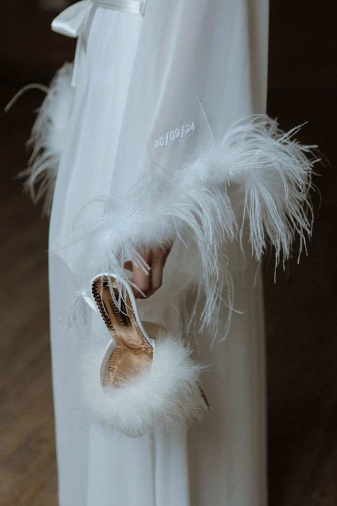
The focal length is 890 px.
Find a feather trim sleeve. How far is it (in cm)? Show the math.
Position in the image: (213, 206)
Opposite edges: (79, 260), (316, 161)
Apparent span = √((316 - 79)² + (260 - 161)²) = 257 px
True span ≈ 34.0 cm
Depth = focal length · true span / apparent span = 890 · 34.0 / 257 = 117.7 cm
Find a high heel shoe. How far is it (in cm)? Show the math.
Position in the image: (137, 370)
Opposite edges: (96, 275), (164, 431)
Apparent span = √((164 - 96)² + (431 - 275)²) = 170 px
True span ≈ 22.4 cm
Depth = focal length · true span / apparent span = 890 · 22.4 / 170 = 117.3 cm
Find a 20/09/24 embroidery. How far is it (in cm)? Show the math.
Position in the image: (174, 135)
Opposite edges: (154, 145), (195, 125)
Apparent span = √((195 - 154)² + (145 - 125)²) = 46 px
True span ≈ 6.0 cm
Depth = focal length · true span / apparent span = 890 · 6.0 / 46 = 116.1 cm
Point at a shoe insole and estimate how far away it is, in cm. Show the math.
Position in the image: (122, 333)
Opposite edges: (104, 276), (134, 375)
Apparent span = √((134 - 104)² + (375 - 276)²) = 103 px
True span ≈ 13.9 cm
Depth = focal length · true span / apparent span = 890 · 13.9 / 103 = 120.1 cm
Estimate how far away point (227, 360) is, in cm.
143.0
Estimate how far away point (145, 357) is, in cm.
120.9
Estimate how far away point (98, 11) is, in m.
1.36
